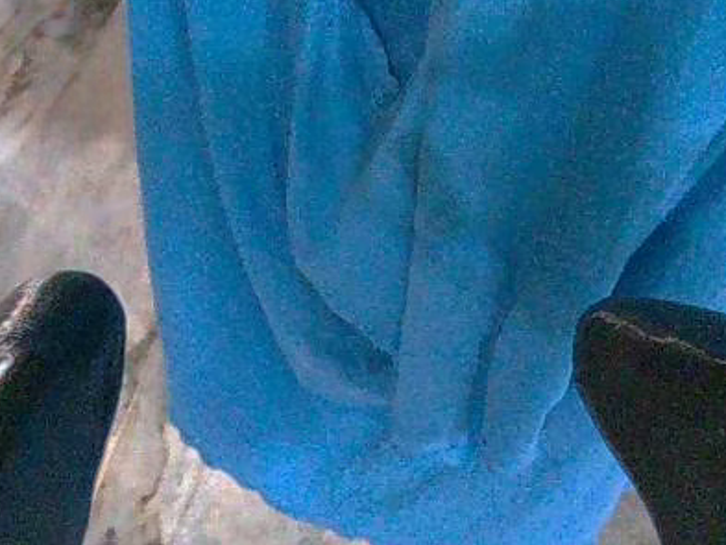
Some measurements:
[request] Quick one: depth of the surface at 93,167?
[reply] roughly 39.5 inches
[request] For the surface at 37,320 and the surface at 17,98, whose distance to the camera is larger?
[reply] the surface at 17,98
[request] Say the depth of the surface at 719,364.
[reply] roughly 3.0 inches
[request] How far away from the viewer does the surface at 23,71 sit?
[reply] roughly 43.5 inches
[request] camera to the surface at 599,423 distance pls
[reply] roughly 4.0 inches
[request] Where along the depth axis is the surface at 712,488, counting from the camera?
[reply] roughly 3.1 inches
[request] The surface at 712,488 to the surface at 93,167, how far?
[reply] roughly 40.2 inches
